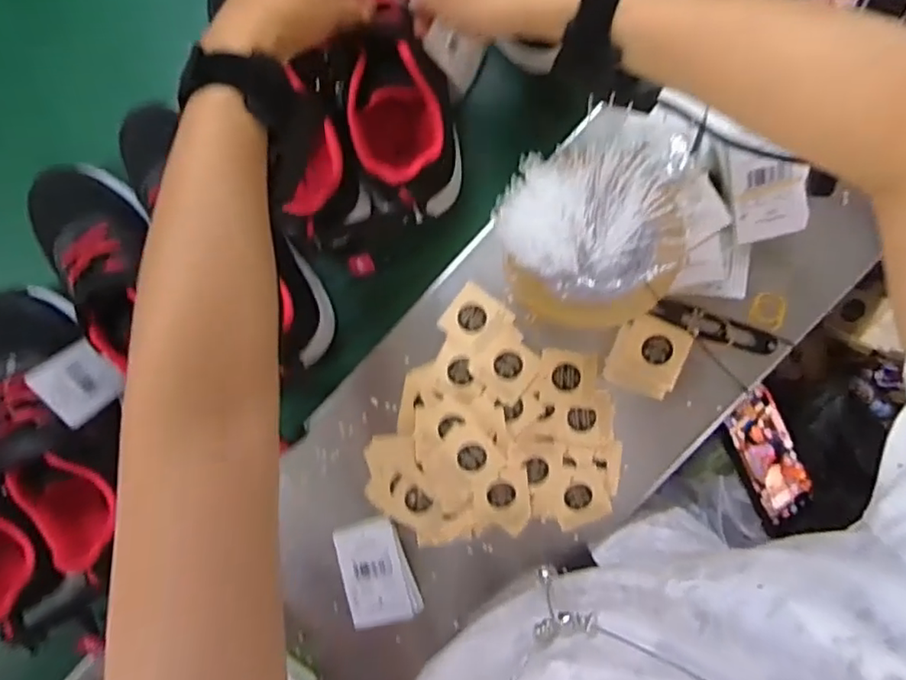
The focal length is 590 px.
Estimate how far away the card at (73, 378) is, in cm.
47.6
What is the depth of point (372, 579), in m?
0.48
